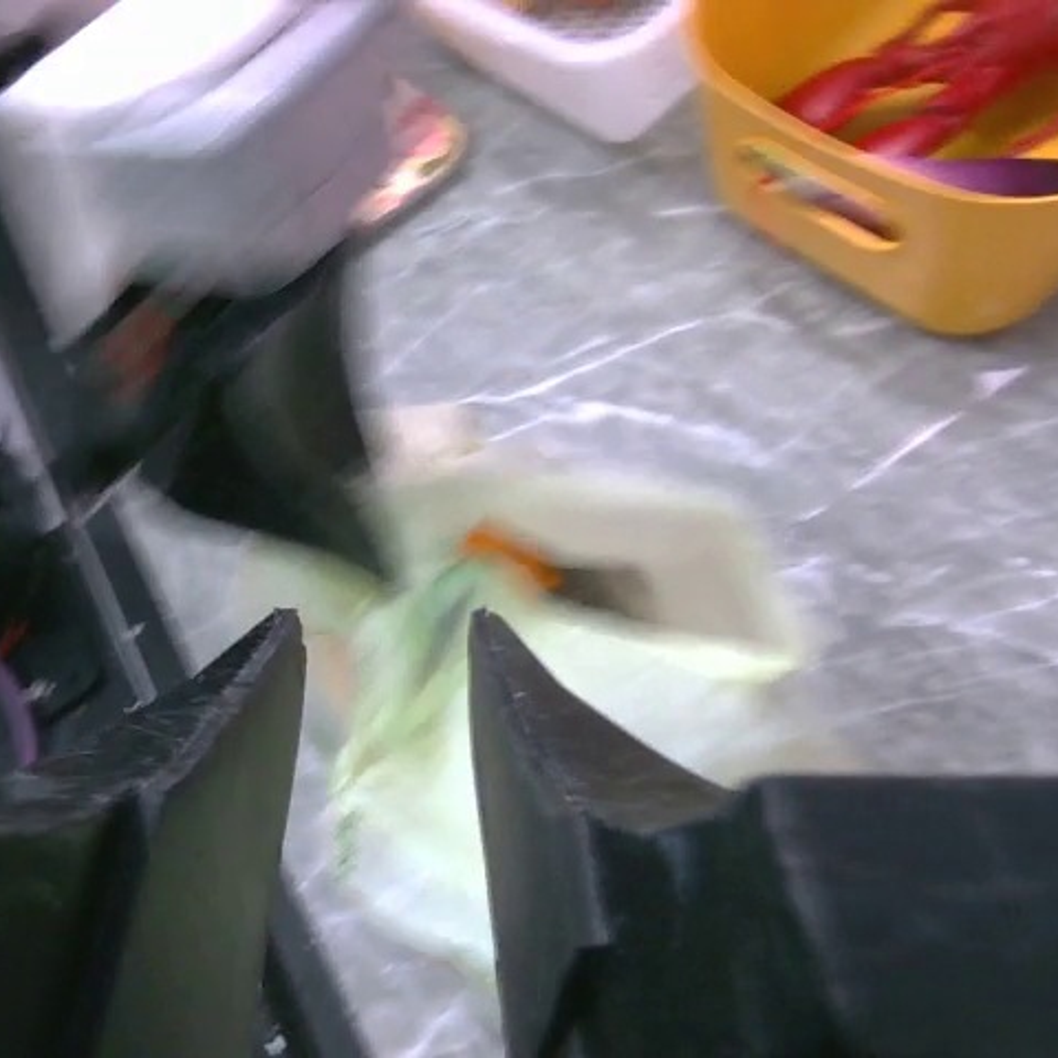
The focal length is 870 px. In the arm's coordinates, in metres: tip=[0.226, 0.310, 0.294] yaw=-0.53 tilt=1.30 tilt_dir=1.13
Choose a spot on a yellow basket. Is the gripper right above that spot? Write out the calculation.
Yellow basket: pixel (966, 263)
Where the gripper would land: (604, 802)
Offset right in the image ≈ 0.174 m
Offset up in the image ≈ 0.201 m
Image right, in the arm's axes = (cos(yaw), sin(yaw)) = (cos(-0.53), sin(-0.53)) = (0.863, -0.506)
Image up, in the arm's axes = (-sin(yaw), cos(yaw)) = (0.506, 0.863)
Move = offset right × image right + offset up × image up = 0.174 × (0.863, -0.506) + 0.201 × (0.506, 0.863) = (0.252, 0.085) m
Goal = tip + move = (0.226, 0.310) + (0.252, 0.085) = (0.478, 0.395) m
Distance to move = √(0.252² + 0.085²) = 0.266 m
Lined up (within 0.02 m)? 0.266 ≥ 0.02, so no
